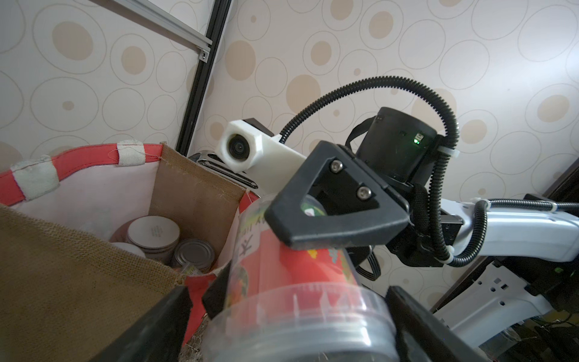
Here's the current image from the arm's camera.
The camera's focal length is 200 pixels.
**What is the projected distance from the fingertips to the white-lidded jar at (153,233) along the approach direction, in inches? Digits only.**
8.9

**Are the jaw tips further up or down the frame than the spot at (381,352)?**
up

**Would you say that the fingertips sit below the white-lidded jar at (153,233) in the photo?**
yes

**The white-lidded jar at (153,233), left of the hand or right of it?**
left

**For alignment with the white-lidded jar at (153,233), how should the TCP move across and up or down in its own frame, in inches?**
left: 9.6, then down: 6.3

